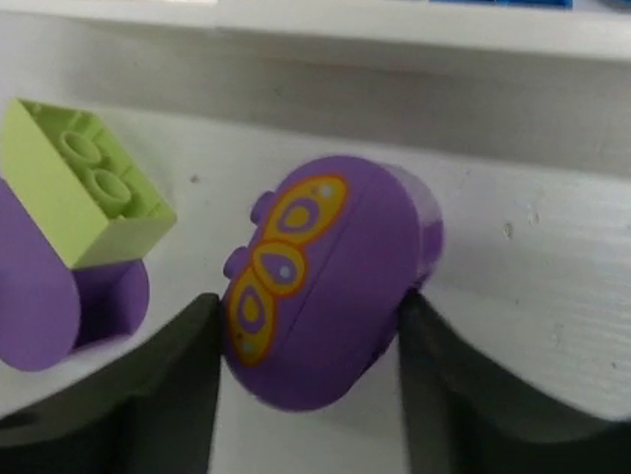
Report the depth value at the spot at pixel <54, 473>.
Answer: The depth is 51 millimeters.
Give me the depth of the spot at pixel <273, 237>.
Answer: Close to 133 millimeters.
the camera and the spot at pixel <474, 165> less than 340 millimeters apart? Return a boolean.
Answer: True
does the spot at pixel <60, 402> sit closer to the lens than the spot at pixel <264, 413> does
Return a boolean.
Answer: True
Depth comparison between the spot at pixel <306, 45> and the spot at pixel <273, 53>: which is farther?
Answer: The spot at pixel <273, 53>, it's more distant.
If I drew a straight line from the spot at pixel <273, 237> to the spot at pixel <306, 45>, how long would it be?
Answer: 42 millimeters
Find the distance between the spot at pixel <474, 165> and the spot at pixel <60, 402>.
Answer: About 111 millimeters apart.
